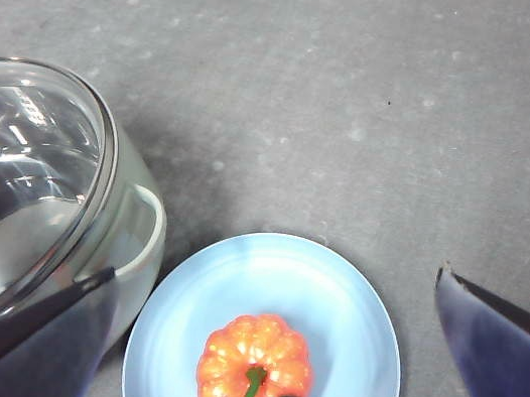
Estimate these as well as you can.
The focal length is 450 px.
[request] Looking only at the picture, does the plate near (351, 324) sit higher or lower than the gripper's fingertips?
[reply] lower
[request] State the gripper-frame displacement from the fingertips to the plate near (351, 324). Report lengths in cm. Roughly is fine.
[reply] right: 6 centimeters / down: 15 centimeters / forward: 18 centimeters
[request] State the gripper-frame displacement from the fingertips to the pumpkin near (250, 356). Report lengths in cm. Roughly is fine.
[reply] left: 2 centimeters / down: 14 centimeters / forward: 12 centimeters
